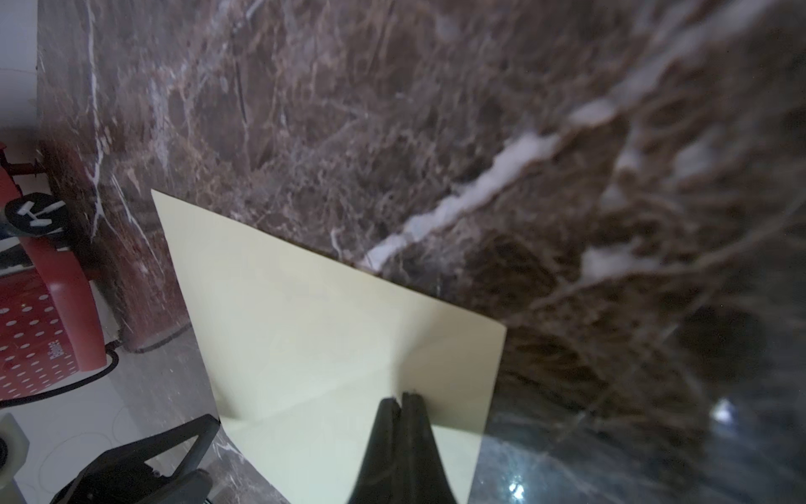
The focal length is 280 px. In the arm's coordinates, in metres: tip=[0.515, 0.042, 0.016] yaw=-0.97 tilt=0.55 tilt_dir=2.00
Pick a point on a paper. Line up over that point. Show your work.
Paper: pixel (317, 340)
Going straight down, the gripper lands at: (407, 404)
Gap right in the image ≈ -0.042 m
Gap up in the image ≈ 0.007 m
Image right, in the arm's axes = (cos(yaw), sin(yaw)) = (cos(-0.97), sin(-0.97)) = (0.565, -0.825)
Image up, in the arm's axes = (-sin(yaw), cos(yaw)) = (0.825, 0.565)
Move = gap right * image right + gap up * image up = -0.042 * (0.565, -0.825) + 0.007 * (0.825, 0.565) = (-0.018, 0.039) m
Goal = tip + move = (0.515, 0.042) + (-0.018, 0.039) = (0.497, 0.081) m
Distance to move = sqrt((-0.018)^2 + 0.039^2) = 0.043 m
Lined up before moving (within 0.02 m)? 0.043 >= 0.02, so no
